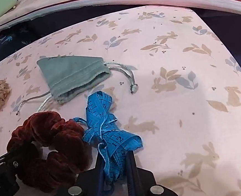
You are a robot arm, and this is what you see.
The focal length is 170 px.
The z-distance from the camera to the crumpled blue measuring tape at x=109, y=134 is 12.6 centimetres.
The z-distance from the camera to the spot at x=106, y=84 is 18.6 centimetres.
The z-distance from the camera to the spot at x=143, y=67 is 18.7 centimetres.
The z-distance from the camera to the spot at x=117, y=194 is 11.4 centimetres.
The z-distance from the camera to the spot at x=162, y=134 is 13.4 centimetres.
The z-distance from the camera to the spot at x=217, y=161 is 10.7 centimetres.
